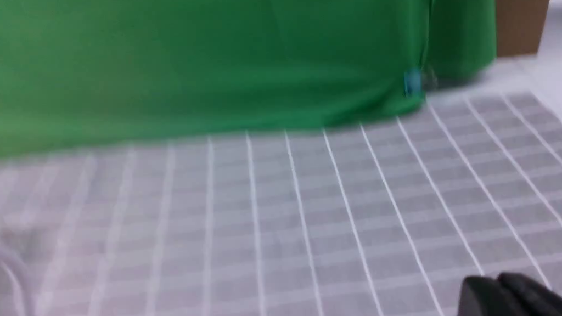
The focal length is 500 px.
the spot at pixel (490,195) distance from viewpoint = 50.1 cm.
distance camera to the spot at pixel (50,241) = 52.7 cm.
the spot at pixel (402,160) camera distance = 56.6 cm.
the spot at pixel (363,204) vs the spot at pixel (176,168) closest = The spot at pixel (363,204).
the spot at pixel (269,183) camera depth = 56.2 cm.
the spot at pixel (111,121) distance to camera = 64.1 cm.
